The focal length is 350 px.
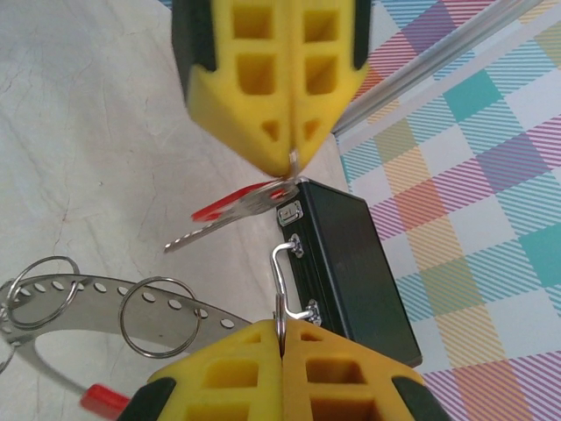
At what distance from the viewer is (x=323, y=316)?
1.454 ft

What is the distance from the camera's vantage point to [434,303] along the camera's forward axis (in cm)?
63.0

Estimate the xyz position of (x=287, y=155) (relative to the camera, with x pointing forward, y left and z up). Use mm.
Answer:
(98, -3, 16)

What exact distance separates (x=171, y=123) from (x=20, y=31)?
172mm

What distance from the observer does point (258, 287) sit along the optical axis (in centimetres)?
43.5

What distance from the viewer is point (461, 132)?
695 mm

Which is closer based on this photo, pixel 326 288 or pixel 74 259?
pixel 74 259

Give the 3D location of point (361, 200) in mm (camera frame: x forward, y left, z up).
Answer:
(640, -158, 21)

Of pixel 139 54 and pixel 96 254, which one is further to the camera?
pixel 139 54

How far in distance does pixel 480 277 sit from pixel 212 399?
0.652 meters

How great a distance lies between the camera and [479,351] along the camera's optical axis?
561 millimetres

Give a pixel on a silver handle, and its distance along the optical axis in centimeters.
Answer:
(280,273), 46.4 centimeters

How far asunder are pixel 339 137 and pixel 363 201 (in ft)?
1.082

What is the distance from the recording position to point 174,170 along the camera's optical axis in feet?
1.363

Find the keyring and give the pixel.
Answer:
(88,303)

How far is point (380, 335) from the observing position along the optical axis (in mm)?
474

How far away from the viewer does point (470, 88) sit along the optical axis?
709 mm

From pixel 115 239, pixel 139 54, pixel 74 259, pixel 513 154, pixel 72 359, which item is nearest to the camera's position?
pixel 72 359

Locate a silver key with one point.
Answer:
[236,210]

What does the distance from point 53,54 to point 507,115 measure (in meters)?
0.726
